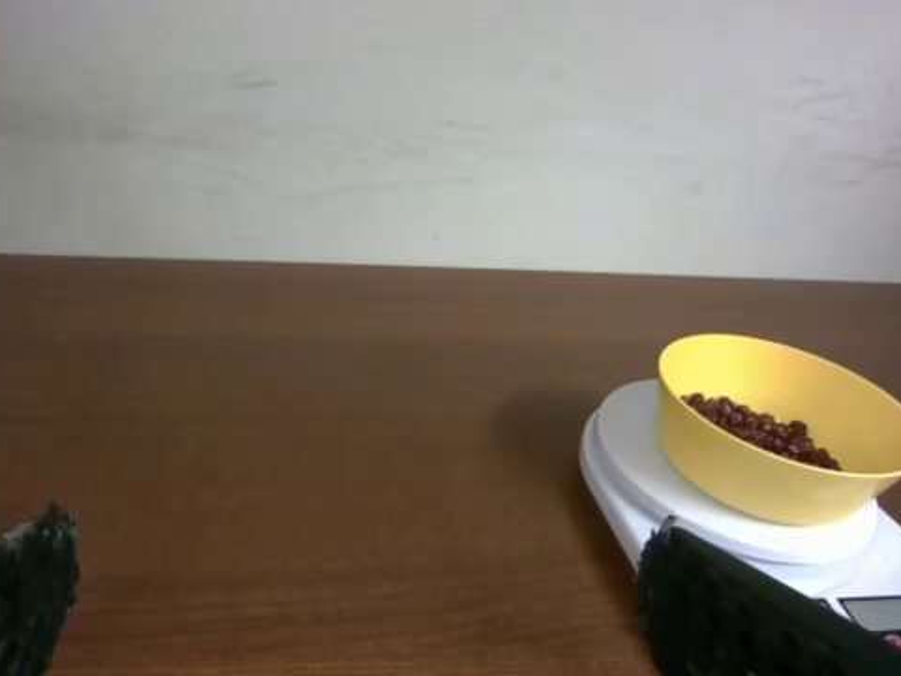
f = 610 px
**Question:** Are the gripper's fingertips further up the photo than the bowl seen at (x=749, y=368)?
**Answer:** No.

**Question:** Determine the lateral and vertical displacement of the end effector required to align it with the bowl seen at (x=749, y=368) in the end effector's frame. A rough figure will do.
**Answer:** Right 22 centimetres, then down 10 centimetres.

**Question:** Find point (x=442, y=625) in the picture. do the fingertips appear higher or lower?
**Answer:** Higher.

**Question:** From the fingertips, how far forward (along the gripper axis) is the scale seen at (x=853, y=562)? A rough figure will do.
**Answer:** Around 15 centimetres.

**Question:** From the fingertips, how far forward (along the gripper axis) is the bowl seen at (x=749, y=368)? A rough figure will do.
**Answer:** Around 24 centimetres.

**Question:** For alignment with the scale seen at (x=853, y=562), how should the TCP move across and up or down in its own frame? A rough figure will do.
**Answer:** Right 24 centimetres, then down 16 centimetres.

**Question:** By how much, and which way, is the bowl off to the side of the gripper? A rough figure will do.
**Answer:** Right 22 centimetres.

